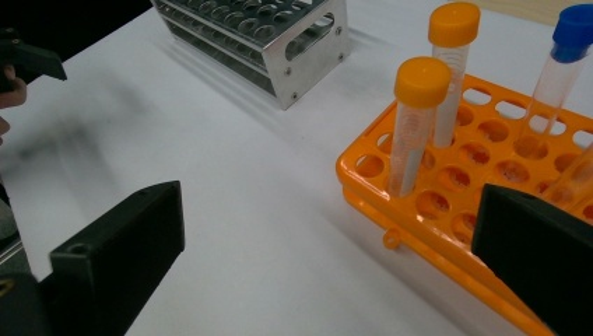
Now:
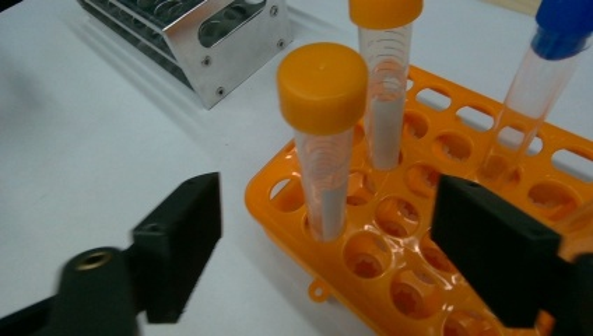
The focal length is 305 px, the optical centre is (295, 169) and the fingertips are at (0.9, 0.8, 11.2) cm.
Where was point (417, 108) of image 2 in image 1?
[465, 104]
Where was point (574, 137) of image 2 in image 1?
[587, 120]
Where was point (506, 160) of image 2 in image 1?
[536, 138]
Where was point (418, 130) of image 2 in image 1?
[463, 122]
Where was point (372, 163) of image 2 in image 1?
[432, 143]
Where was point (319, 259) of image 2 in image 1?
[395, 211]
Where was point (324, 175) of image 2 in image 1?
[413, 139]
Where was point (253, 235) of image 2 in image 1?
[332, 202]
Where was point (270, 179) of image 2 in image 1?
[355, 155]
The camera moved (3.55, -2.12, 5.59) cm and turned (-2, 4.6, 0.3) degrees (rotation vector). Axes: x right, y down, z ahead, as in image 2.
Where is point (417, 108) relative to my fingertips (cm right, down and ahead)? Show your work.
Same point in image 1: (465, 104)
Lens distortion: small, but the shift is too small to rely on once the turn is undone
Depth by eye ≈ 15.8 cm
Right of the camera = (x − centre x) × depth ÷ focal length = (417 − 295) × 15.8 ÷ 305 = 6.3 cm
Down from the camera = (y − centre y) × depth ÷ focal length = (108 − 169) × 15.8 ÷ 305 = -3.2 cm
From the fingertips = (right, down, depth) − fingertips = (6.3, -3.2, 15.8) − (0.9, 0.8, 11.2) = (5.4, -4.0, 4.6) cm
Between the fingers? no
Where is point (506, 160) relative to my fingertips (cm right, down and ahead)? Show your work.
Same point in image 1: (536, 138)
Lens distortion: small
With the camera's turn undone = (536, 138) rotated by (2, -4.6, -0.3) degrees = (499, 128)
Disparity in y = 128 − 160 = -32 px
Pixels from centre = 128 − 169 = -41 px
Depth = (focal length × move down − pixels from centre × move ahead) ÷ disparity = (305 × (-2.12) − (-41) × 5.59) ÷ (-32) = (-646.6 − (-229.19)) ÷ (-32) = -417.41 ÷ (-32) = 13.0 cm
Right of the camera = (x − centre x) × depth ÷ focal length = (506 − 295) × 13.0 ÷ 305 = 9.0 cm
Down from the camera = (y − centre y) × depth ÷ focal length = (160 − 169) × 13.0 ÷ 305 = -0.4 cm
From the fingertips = (right, down, depth) − fingertips = (9.0, -0.4, 13.0) − (0.9, 0.8, 11.2) = (8.1, -1.2, 1.8) cm
Between the fingers? no
